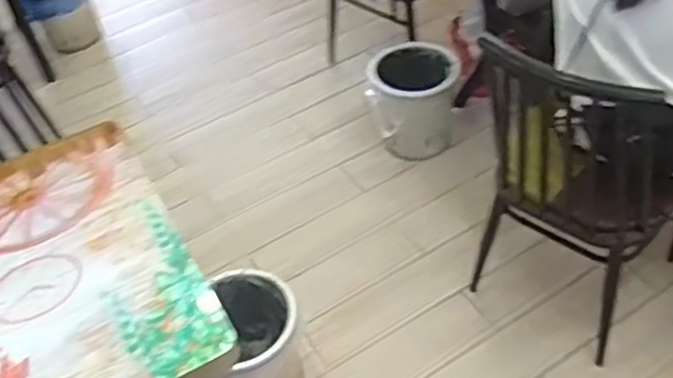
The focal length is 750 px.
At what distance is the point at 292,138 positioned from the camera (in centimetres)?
243.6

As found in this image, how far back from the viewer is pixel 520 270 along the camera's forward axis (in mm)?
1909

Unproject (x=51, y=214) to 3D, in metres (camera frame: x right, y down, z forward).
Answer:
(-0.482, 0.043, 1.284)

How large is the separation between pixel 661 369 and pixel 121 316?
4.558ft

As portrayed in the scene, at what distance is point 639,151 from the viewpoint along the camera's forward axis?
1.445 m

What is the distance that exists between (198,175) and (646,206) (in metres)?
1.459

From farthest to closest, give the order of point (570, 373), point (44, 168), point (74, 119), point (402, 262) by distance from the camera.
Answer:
point (74, 119)
point (402, 262)
point (570, 373)
point (44, 168)

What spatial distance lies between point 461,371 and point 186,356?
101.9cm

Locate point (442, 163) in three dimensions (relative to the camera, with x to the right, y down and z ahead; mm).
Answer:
(332, -80, 2355)

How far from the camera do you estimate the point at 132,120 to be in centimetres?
263.0

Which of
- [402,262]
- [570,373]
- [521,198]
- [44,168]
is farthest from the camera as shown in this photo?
[402,262]

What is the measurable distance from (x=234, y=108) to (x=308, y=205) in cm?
48.9

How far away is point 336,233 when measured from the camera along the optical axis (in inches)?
91.21

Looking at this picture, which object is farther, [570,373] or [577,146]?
[570,373]

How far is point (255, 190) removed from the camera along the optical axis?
241.9cm

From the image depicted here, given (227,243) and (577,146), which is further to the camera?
(227,243)

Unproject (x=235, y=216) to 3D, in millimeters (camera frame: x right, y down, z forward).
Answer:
(-315, 86, 2357)

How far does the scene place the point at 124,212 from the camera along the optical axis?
1247 mm

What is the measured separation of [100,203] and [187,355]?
1.204 feet

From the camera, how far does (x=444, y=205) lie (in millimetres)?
2246

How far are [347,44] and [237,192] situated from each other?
685 millimetres

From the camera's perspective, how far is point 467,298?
1982 millimetres

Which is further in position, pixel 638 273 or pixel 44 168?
pixel 638 273
